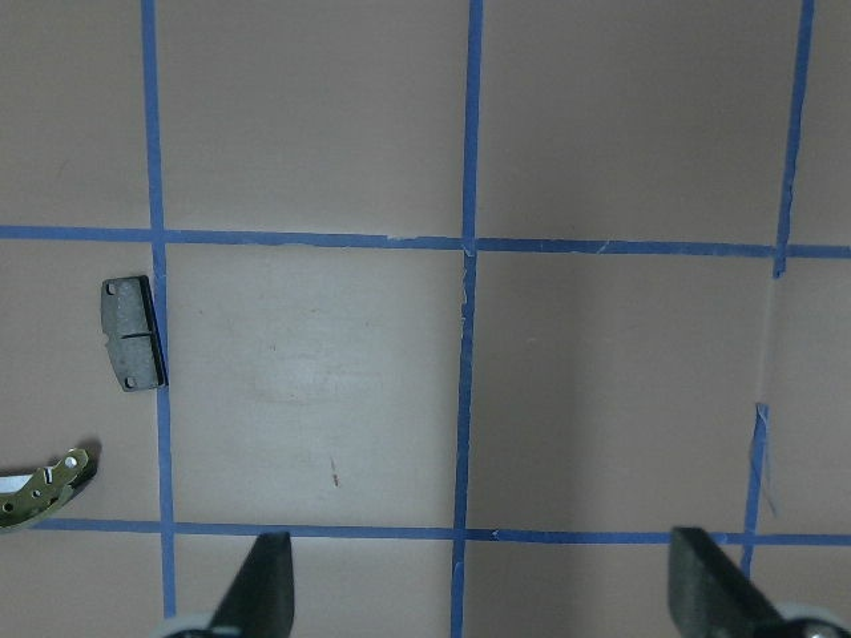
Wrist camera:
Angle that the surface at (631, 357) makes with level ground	0 deg
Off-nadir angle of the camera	8 deg
